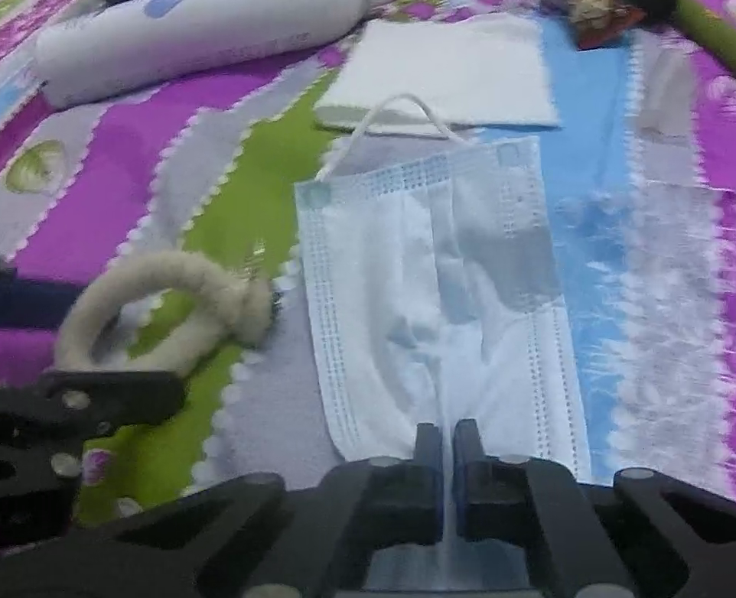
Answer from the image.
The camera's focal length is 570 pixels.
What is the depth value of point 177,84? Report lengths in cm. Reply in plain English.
Along the camera's viewing axis, point 177,84 is 33.3 centimeters out.
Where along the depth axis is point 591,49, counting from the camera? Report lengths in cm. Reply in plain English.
Along the camera's viewing axis, point 591,49 is 32.1 centimeters out.
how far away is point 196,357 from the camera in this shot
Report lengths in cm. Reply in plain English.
Point 196,357 lies at roughly 19.6 centimeters from the camera.
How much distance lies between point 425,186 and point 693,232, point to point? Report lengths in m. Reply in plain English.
The vector from point 425,186 to point 693,232 has a length of 0.118 meters.
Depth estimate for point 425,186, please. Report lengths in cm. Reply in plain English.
Point 425,186 sits 20.3 centimeters from the camera.
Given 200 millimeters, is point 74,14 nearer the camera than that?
No.
